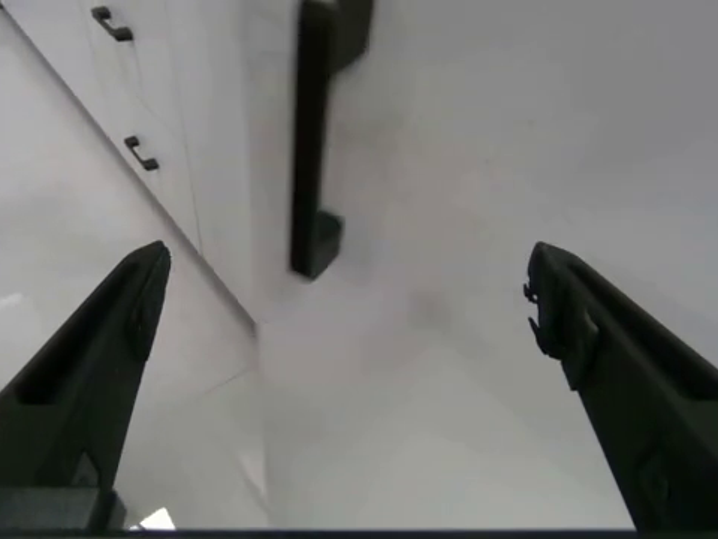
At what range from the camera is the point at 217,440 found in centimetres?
68.8

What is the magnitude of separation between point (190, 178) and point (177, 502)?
46.8 centimetres

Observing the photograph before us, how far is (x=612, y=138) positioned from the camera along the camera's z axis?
0.704ft

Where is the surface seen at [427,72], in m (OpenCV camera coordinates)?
(0.037, -0.110, 0.278)

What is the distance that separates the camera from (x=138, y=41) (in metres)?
0.677

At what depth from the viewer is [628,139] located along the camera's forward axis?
209 millimetres

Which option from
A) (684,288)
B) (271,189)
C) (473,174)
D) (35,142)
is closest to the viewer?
(684,288)

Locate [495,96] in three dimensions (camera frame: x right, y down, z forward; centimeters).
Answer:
(6.7, -8.6, 25.0)

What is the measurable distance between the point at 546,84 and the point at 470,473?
1.033ft

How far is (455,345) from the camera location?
361mm

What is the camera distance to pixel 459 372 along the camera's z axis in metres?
0.368

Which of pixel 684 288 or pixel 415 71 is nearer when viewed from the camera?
pixel 684 288

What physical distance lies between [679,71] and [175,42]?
546 millimetres

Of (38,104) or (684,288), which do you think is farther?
(38,104)

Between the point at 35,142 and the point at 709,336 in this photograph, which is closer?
the point at 709,336

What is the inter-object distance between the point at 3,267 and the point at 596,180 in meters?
0.998

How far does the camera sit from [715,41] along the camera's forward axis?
17.4cm

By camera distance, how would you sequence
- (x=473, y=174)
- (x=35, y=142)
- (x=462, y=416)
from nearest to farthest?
(x=473, y=174)
(x=462, y=416)
(x=35, y=142)

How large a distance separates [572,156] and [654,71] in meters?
0.048

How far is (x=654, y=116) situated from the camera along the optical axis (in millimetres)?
198

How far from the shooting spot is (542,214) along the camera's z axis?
0.257 m

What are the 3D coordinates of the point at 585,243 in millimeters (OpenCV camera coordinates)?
(108, -13, 244)

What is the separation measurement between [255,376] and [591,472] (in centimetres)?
55.1
